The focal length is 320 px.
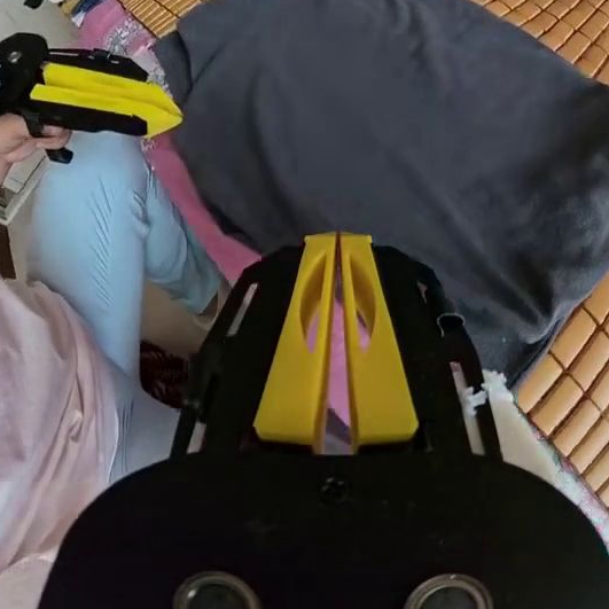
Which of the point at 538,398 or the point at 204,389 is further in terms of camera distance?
the point at 538,398

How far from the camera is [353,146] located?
0.679 ft

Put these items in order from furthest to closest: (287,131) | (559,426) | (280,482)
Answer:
(287,131) → (559,426) → (280,482)

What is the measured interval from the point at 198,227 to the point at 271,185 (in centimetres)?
8.2

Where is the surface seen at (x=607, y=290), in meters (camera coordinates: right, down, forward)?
(0.202, 0.003, 0.158)

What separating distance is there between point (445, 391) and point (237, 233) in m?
0.198

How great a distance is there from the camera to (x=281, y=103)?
0.222 m

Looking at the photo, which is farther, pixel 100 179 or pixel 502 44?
pixel 100 179

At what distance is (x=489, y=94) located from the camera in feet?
0.606

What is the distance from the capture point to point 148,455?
343 millimetres

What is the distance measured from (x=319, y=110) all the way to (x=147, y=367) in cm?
75.5

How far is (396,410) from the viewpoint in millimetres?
65

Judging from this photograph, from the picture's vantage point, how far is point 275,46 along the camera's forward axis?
229 mm

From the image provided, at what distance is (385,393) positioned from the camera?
68 millimetres

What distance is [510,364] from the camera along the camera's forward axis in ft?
0.561

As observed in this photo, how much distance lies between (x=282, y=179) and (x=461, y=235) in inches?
5.15

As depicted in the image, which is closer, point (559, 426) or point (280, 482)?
point (280, 482)

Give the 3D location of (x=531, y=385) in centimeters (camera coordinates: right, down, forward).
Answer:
(13.8, 5.8, 16.9)

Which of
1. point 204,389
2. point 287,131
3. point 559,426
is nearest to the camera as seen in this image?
point 204,389

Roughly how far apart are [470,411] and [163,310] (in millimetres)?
801

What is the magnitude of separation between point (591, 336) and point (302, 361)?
203 millimetres

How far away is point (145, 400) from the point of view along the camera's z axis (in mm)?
403

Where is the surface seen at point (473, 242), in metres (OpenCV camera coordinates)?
(0.106, -0.036, 0.181)
